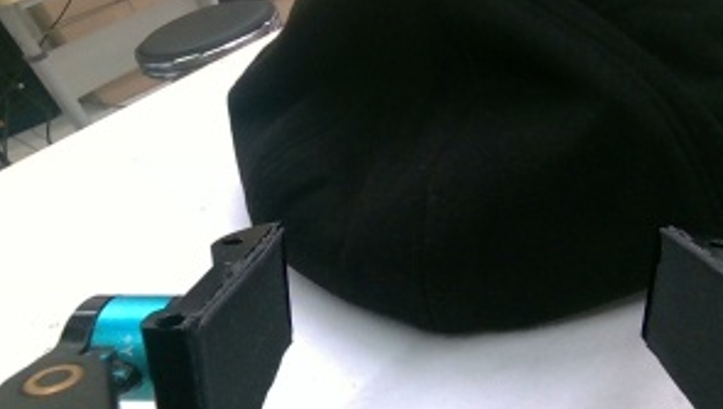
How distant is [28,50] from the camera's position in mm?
1927

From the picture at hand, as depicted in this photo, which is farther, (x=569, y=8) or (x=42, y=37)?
(x=42, y=37)

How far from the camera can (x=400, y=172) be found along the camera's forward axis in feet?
0.58

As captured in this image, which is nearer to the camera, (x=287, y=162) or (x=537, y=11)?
(x=537, y=11)

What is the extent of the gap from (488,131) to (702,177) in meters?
0.07

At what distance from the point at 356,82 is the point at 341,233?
57 millimetres

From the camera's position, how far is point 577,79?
0.498 ft

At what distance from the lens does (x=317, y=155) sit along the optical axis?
20.2cm

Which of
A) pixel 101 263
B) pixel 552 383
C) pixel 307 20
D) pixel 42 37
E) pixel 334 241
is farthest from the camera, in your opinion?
pixel 42 37

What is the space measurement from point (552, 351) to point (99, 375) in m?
0.14

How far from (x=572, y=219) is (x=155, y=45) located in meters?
1.34

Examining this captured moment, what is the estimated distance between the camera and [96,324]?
83mm

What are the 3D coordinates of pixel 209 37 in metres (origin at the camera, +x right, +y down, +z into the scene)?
(-0.333, -0.370, 1.245)

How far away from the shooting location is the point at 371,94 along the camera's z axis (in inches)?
7.66

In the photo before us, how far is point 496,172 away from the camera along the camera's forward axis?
156 mm

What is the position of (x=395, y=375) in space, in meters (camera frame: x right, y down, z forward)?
(0.012, 0.056, 0.172)

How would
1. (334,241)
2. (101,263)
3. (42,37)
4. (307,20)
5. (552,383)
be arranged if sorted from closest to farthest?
(552,383)
(334,241)
(307,20)
(101,263)
(42,37)

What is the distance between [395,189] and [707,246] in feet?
0.33

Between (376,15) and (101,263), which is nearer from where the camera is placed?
(376,15)

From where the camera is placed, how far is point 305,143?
0.681ft

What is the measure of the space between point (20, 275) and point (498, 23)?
26.6cm

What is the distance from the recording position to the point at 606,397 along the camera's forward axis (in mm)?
144

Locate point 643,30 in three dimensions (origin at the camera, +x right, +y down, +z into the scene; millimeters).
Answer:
(92, -57, 167)
